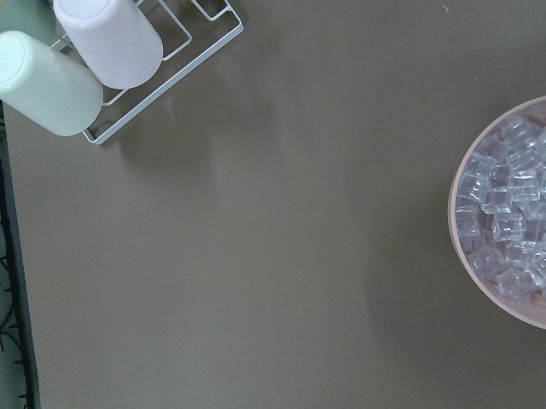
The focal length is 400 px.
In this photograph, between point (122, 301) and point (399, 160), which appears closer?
point (399, 160)

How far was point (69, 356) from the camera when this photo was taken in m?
0.485

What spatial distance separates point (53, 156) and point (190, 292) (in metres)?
0.243

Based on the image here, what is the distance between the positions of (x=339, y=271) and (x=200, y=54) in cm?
29.6

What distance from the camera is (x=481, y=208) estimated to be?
36.5cm

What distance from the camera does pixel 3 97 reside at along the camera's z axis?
33.1 centimetres

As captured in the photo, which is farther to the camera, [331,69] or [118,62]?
[331,69]

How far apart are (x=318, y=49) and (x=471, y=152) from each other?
21.1cm

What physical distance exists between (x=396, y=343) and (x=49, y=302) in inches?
16.43

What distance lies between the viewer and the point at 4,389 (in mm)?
1251

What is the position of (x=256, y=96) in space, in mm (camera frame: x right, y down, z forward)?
(-20, -128, 461)

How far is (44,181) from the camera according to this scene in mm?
495

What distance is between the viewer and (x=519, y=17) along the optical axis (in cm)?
42.2

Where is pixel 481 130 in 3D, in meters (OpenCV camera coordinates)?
(0.224, -0.082, 0.426)

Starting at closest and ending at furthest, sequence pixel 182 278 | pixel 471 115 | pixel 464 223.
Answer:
pixel 464 223 → pixel 471 115 → pixel 182 278

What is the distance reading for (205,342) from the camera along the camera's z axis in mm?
463

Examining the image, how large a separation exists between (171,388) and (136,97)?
1.147 feet

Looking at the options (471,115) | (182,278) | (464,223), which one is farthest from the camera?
(182,278)

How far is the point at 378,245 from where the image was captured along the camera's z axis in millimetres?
438

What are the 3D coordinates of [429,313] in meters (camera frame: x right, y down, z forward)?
(0.169, 0.115, 0.429)

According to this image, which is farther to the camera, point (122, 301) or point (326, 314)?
point (122, 301)

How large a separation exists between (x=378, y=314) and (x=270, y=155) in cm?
21.6

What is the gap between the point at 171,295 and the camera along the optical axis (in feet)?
1.542
